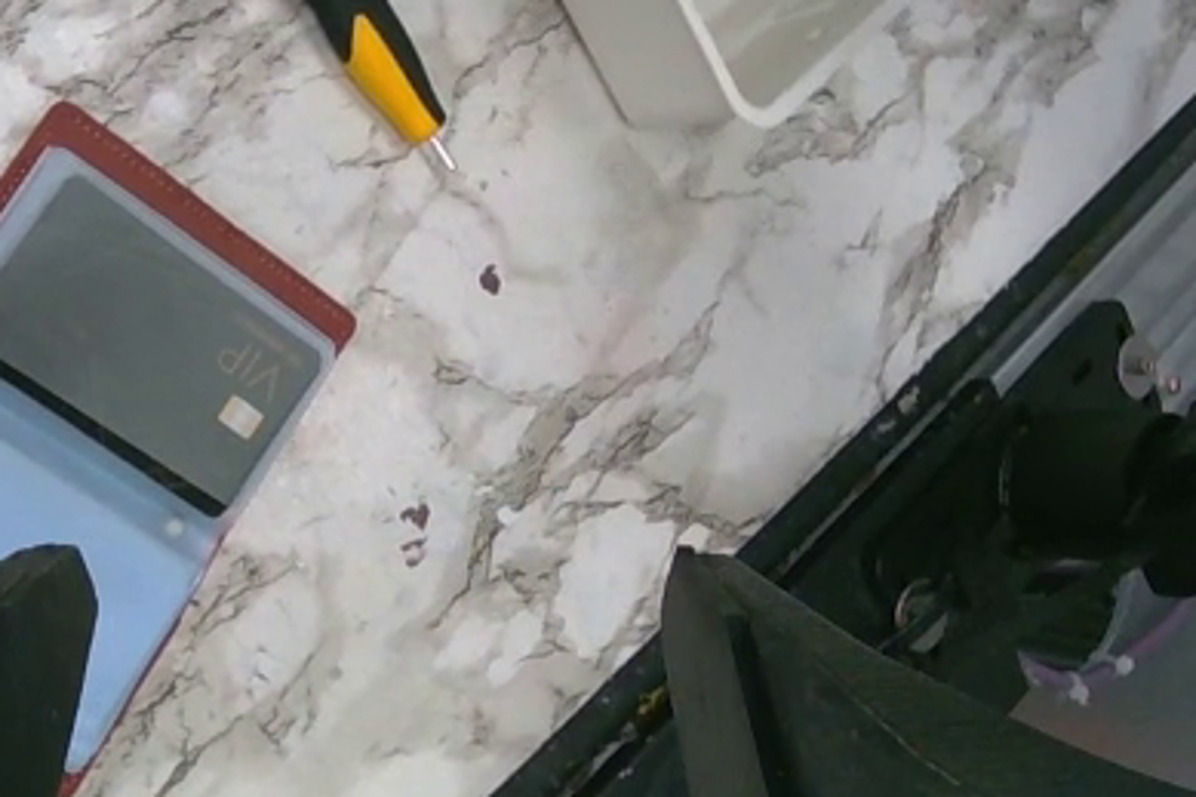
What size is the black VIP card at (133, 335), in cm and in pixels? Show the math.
True size ≈ 8.5 cm
Edge pixels: (10, 253), (279, 432)
Size in pixels = √((279 − 10)² + (432 − 253)²) = 323 px
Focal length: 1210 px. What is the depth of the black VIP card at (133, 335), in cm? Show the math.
Distance = focal length × true size ÷ size in pixels = 1210 × 8.5 ÷ 323 = 31.8 cm
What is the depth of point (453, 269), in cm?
38.2
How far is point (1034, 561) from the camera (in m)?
0.507
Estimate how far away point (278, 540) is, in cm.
35.5
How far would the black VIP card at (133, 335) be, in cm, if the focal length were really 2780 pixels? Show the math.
Distance = focal length × true size ÷ size in pixels = 2780 × 8.5 ÷ 323 = 73.2 cm
